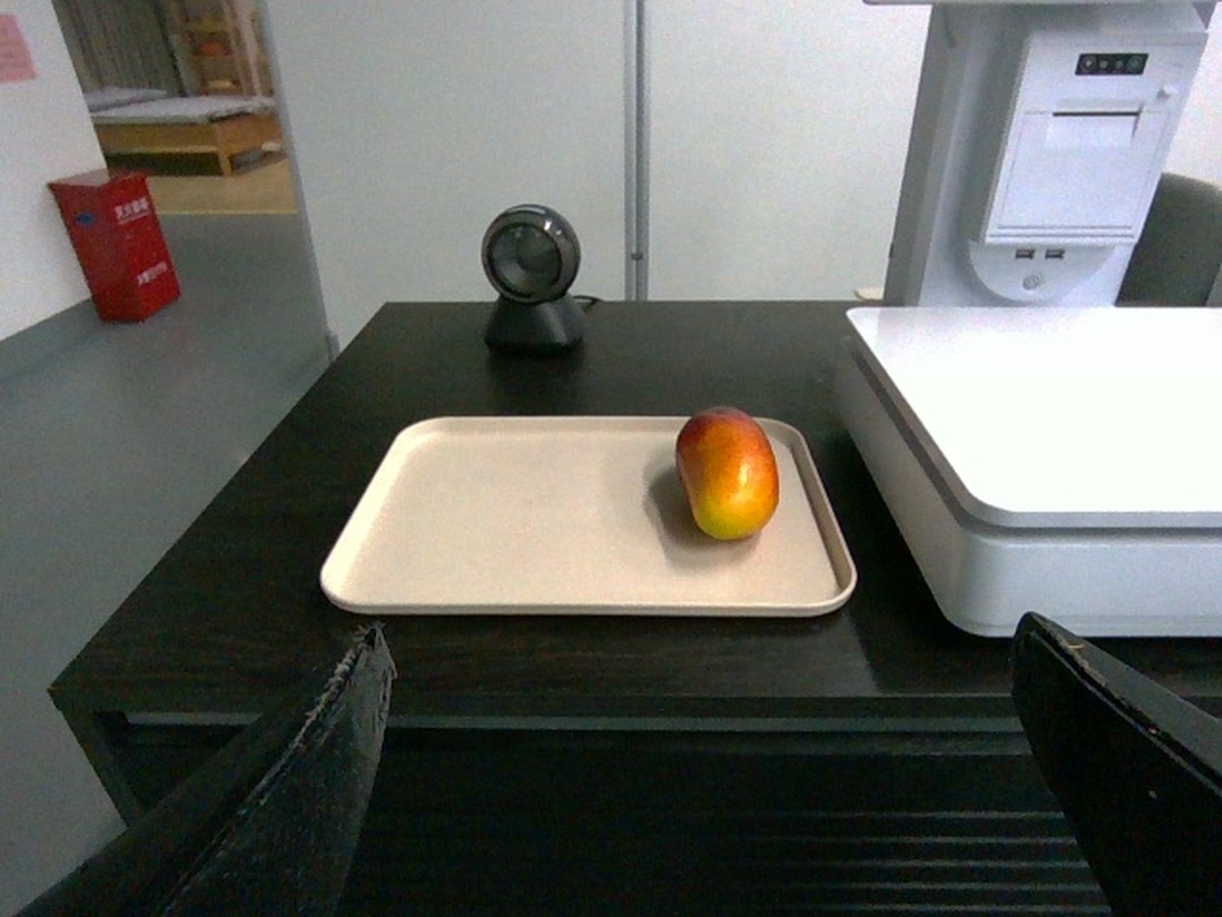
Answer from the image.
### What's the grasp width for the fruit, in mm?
~57 mm

